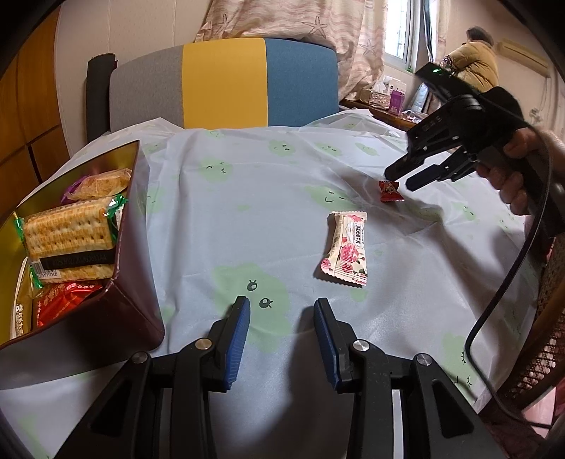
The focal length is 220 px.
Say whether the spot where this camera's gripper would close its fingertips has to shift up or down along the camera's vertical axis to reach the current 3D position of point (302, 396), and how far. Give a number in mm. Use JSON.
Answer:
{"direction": "down", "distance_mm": 41}

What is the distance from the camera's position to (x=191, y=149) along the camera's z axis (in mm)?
302

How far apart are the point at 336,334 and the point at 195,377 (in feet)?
0.19

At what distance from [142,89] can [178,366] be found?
108.8 centimetres

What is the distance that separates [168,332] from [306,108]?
106.7 cm

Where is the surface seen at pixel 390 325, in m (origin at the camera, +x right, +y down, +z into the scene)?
(0.070, 0.050, 0.120)

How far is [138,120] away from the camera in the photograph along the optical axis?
0.69m

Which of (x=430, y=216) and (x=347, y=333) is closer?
(x=347, y=333)

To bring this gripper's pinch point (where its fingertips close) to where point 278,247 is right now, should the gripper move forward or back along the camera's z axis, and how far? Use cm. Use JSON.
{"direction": "forward", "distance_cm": 3.4}

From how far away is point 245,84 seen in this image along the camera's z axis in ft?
2.46

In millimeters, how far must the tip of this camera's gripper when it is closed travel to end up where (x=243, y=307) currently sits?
28

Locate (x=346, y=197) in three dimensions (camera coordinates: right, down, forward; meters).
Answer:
(0.074, -0.055, 0.231)

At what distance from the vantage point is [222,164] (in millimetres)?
270

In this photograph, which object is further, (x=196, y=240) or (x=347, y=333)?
(x=196, y=240)

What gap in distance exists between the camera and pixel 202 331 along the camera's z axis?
4.39 inches

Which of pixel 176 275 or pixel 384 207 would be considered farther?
pixel 384 207

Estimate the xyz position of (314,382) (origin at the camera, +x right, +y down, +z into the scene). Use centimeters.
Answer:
(1.8, 7.0, 9.5)

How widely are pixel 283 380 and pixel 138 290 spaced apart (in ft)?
0.28

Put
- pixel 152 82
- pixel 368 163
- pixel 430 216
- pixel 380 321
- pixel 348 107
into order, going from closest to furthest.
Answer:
1. pixel 380 321
2. pixel 430 216
3. pixel 368 163
4. pixel 152 82
5. pixel 348 107

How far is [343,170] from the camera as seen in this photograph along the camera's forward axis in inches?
11.48

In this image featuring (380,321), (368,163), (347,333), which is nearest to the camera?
(347,333)

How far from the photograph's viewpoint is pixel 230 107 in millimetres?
794

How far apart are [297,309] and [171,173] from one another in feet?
0.79

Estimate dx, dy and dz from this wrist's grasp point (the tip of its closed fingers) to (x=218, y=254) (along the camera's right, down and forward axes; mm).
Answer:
(-46, -29, 25)

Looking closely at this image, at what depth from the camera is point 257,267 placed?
149mm

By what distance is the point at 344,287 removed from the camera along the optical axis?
0.461ft

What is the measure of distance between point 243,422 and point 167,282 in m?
0.10
